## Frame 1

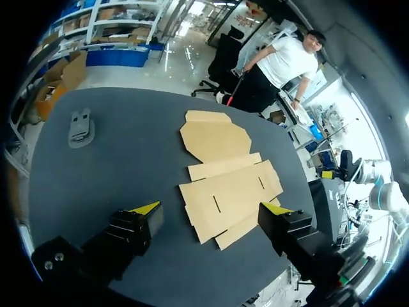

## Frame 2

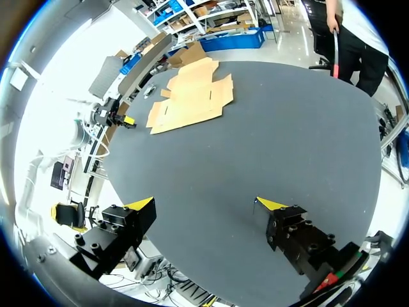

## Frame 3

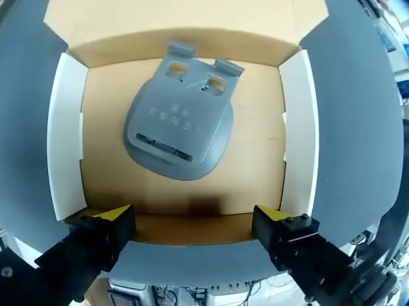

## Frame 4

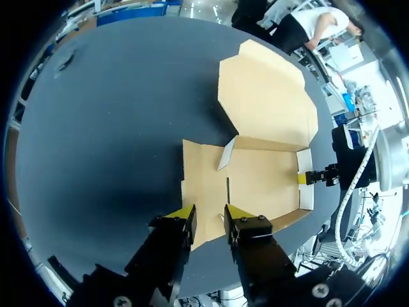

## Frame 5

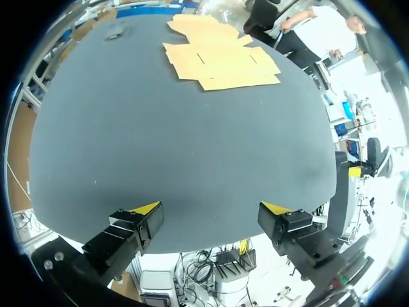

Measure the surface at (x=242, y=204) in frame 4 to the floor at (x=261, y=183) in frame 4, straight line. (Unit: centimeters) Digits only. 5.3
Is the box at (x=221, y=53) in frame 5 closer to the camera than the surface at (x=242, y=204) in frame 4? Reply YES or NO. NO
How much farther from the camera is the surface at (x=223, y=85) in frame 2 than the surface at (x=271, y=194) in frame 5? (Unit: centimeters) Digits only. 13.2
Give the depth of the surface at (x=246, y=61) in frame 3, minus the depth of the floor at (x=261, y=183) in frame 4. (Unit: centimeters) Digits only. -8.3
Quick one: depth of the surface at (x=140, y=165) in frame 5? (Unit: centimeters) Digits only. 19.3
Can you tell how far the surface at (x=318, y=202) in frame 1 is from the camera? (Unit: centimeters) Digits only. 86.5
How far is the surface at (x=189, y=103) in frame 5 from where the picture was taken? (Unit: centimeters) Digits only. 23.7
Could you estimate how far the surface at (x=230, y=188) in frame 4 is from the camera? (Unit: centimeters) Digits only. 20.3
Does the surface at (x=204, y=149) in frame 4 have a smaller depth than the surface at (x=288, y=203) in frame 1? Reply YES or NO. YES
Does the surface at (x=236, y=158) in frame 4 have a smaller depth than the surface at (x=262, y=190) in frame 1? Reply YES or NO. YES
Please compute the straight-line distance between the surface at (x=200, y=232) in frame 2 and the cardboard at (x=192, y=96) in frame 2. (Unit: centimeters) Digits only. 43.1
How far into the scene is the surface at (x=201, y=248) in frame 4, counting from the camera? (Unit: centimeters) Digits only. 17.4
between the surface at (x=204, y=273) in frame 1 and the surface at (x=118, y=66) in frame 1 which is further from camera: surface at (x=118, y=66) in frame 1
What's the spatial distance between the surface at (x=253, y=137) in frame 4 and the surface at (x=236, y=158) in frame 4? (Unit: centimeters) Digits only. 4.7
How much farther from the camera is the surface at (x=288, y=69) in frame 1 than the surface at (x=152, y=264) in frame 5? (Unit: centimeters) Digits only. 23.4
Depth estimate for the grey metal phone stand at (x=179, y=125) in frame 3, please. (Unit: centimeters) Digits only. 12.4
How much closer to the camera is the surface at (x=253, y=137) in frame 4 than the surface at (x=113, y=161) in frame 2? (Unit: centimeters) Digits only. 40.4
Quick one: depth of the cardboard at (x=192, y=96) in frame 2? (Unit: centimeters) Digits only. 45.8
